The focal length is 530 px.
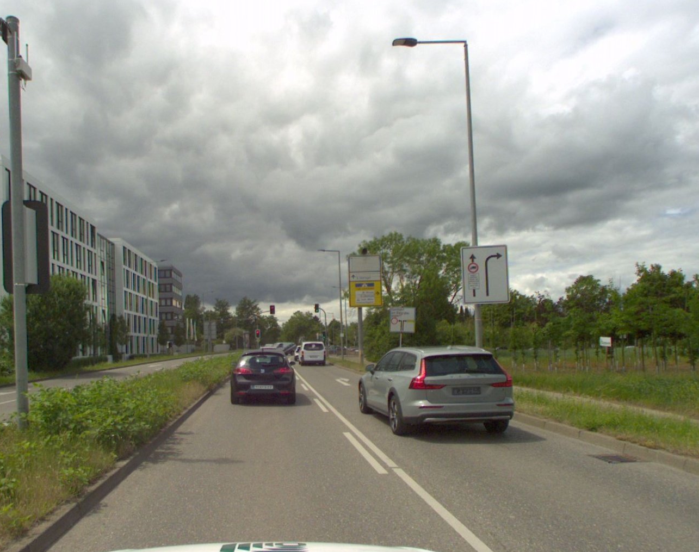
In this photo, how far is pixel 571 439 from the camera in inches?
334

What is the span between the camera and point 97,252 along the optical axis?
66.8m

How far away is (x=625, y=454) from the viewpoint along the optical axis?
24.4 ft

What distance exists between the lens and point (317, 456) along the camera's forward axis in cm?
704

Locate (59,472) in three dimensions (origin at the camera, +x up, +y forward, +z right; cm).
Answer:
(-184, 449, -279)

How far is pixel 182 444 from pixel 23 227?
3.96 m

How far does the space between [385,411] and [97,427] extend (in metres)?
5.41

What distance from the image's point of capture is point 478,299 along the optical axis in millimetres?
15369

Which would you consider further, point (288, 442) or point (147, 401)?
point (288, 442)

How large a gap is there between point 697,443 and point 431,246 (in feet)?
150

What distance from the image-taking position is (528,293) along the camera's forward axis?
73.6 m

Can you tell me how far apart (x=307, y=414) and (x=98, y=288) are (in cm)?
6386

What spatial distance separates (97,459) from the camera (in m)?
5.19

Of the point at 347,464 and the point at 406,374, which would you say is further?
the point at 406,374

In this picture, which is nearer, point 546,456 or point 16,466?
point 16,466

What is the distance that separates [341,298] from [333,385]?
28.7 m

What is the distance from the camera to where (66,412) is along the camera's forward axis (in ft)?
20.6

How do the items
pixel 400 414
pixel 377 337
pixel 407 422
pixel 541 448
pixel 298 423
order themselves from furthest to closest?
1. pixel 377 337
2. pixel 298 423
3. pixel 400 414
4. pixel 407 422
5. pixel 541 448

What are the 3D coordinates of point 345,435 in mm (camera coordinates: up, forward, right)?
(-2605, 8623, -110)

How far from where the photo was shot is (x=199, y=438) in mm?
8127

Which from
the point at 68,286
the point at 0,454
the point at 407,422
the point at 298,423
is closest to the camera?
the point at 0,454

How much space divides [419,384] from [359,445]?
1.30 metres

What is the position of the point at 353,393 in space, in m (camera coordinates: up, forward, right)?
(-3.59, 16.20, 0.02)
